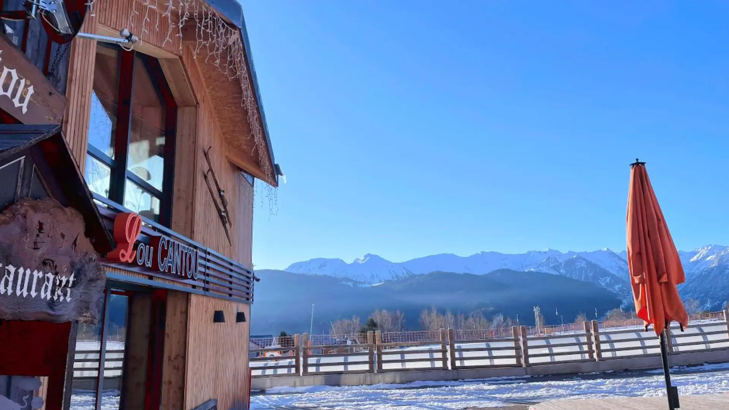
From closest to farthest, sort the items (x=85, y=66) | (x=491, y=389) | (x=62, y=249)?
(x=62, y=249) → (x=85, y=66) → (x=491, y=389)

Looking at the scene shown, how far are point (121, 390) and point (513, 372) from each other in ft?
35.4

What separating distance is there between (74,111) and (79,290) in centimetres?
183

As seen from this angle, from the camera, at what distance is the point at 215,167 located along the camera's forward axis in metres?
7.20

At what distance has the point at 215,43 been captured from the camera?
17.3ft

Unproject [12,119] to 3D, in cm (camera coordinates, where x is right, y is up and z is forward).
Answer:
(-178, 43, 254)

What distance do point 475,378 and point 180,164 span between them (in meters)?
9.98

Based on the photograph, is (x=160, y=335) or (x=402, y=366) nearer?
(x=160, y=335)

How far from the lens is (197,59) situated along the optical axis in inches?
237

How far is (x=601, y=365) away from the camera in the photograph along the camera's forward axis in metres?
13.4

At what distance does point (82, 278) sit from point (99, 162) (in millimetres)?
2652

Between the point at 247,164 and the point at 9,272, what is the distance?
7.32 metres

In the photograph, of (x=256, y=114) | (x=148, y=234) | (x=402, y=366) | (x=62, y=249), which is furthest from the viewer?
(x=402, y=366)

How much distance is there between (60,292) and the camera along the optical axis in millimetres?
1947

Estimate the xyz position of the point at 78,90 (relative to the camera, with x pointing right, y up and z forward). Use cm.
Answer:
(-197, 79, 346)

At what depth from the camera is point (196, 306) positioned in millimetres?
5789

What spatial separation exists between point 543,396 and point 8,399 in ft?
30.6

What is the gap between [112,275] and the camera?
151 inches

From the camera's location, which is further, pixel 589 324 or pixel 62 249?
pixel 589 324

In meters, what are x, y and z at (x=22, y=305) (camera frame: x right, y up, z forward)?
(-1.20, -0.35, 1.76)

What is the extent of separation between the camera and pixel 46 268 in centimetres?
187

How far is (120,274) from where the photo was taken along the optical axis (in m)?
4.01

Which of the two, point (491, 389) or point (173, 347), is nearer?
point (173, 347)
